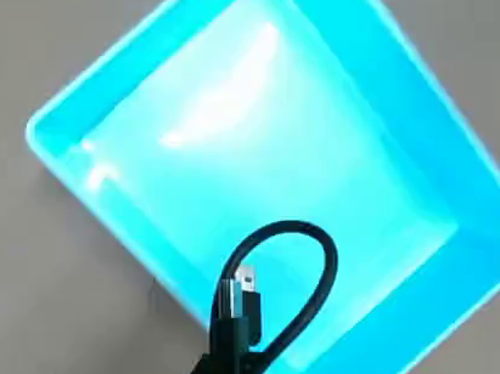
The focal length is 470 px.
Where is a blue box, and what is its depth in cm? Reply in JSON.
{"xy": [269, 96], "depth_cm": 41.6}
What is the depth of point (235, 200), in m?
0.425
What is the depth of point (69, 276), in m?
0.416
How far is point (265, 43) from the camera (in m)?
0.407
